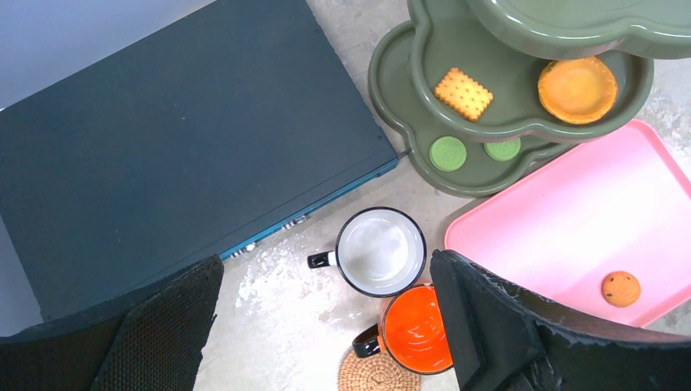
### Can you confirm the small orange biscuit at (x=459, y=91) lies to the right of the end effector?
Yes.

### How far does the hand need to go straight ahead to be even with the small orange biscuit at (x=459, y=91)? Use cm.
20.0

